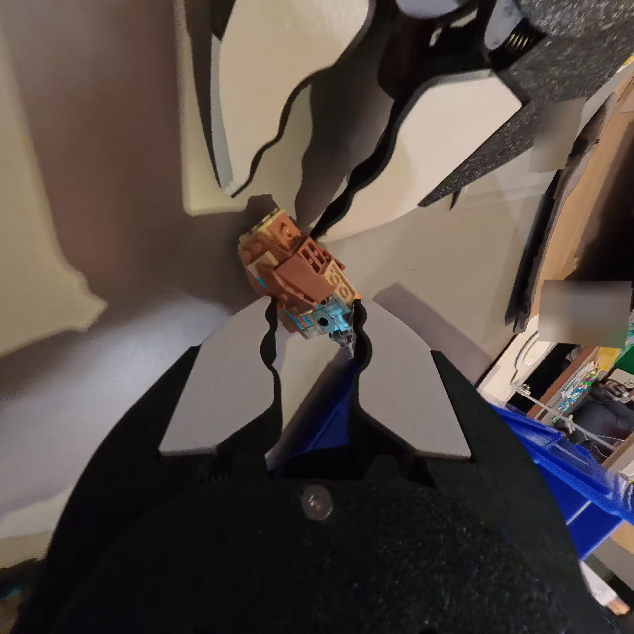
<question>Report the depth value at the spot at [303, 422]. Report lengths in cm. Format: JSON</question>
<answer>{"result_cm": 24.2}</answer>
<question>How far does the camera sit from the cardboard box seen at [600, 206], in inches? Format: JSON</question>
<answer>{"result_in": 12.3}</answer>
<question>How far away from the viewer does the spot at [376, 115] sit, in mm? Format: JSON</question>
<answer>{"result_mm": 146}</answer>
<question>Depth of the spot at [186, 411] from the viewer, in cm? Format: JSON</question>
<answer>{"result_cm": 7.0}</answer>
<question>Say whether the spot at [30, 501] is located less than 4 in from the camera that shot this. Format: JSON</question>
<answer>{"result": false}</answer>
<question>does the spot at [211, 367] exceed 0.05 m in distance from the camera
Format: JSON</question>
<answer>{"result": true}</answer>
